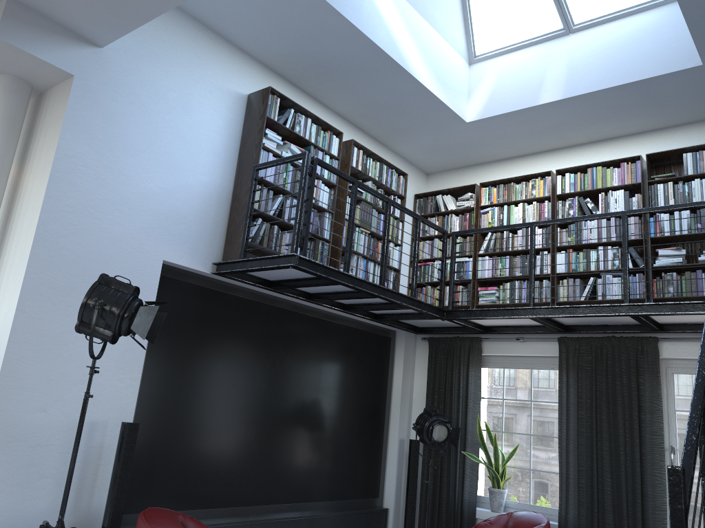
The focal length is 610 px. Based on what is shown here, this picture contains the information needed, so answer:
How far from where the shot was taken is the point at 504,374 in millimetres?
6718

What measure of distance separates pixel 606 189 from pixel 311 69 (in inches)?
126

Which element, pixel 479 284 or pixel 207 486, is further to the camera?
pixel 479 284

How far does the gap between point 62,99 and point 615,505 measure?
5701mm

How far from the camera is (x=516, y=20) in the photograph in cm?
618

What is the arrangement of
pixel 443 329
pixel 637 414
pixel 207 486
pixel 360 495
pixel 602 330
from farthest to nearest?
1. pixel 443 329
2. pixel 360 495
3. pixel 602 330
4. pixel 637 414
5. pixel 207 486

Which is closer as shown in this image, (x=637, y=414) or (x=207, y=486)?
(x=207, y=486)

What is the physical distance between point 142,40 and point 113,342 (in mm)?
2457

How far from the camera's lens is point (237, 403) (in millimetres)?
5300

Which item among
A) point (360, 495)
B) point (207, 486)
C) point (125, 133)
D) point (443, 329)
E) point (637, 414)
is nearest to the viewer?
point (125, 133)

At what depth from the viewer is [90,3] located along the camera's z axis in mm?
3992

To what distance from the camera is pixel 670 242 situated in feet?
19.1

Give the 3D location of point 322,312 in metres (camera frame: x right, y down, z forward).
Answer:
(-0.31, 0.75, 6.27)

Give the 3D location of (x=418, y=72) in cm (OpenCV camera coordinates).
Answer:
(64, -160, 583)

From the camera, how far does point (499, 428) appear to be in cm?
660

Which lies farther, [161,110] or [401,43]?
[401,43]

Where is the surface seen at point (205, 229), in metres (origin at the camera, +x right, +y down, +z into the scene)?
(-1.22, -0.09, 5.07)

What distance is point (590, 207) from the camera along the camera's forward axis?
245 inches

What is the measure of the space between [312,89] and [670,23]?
10.9 ft

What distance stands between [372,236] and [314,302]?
108cm

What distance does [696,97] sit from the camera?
564 centimetres

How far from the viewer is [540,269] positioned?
6372mm

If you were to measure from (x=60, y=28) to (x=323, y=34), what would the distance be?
6.78ft
